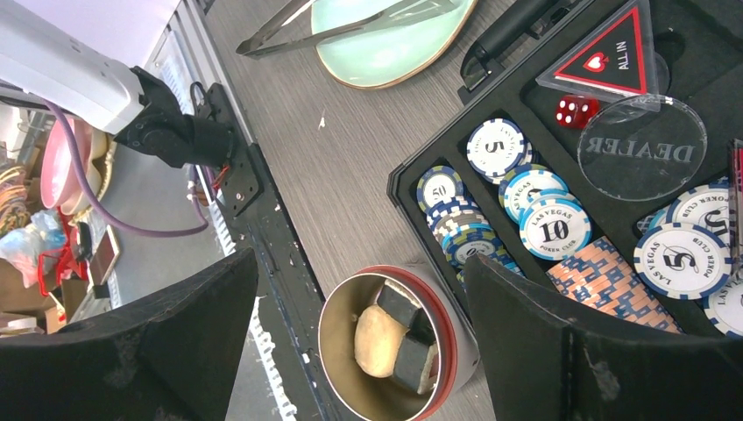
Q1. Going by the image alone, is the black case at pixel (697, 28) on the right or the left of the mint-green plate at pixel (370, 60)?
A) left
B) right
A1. B

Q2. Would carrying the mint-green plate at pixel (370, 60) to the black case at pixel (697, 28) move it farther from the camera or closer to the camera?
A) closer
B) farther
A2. A

